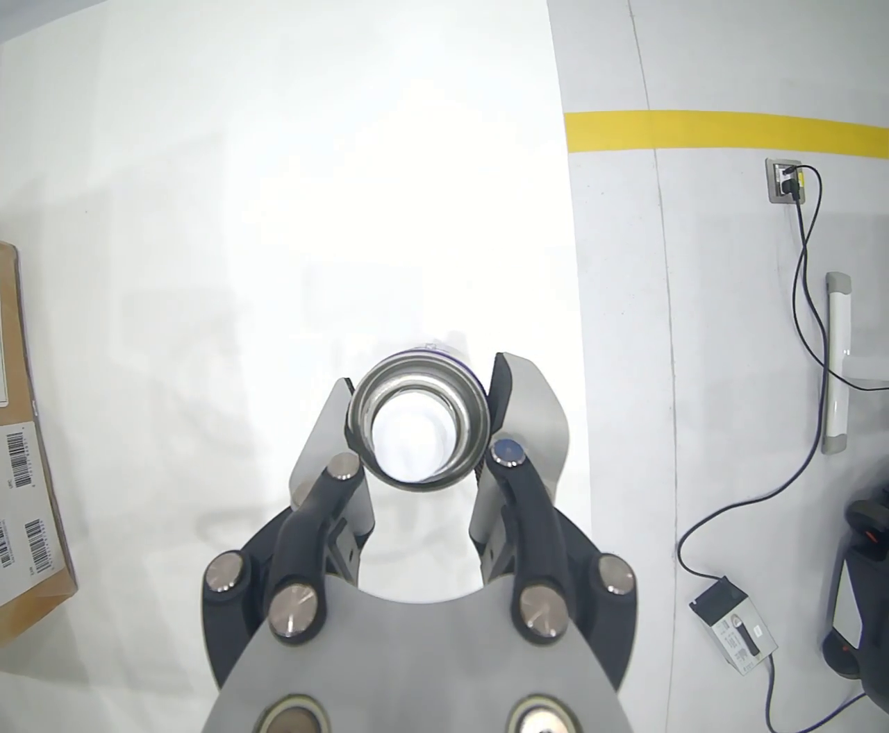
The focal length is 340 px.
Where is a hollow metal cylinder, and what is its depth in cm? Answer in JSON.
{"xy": [400, 377], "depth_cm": 10.0}
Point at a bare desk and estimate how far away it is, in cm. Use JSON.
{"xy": [278, 173], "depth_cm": 18.2}
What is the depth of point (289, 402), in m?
0.192
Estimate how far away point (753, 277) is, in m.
0.799
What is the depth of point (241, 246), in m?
0.185
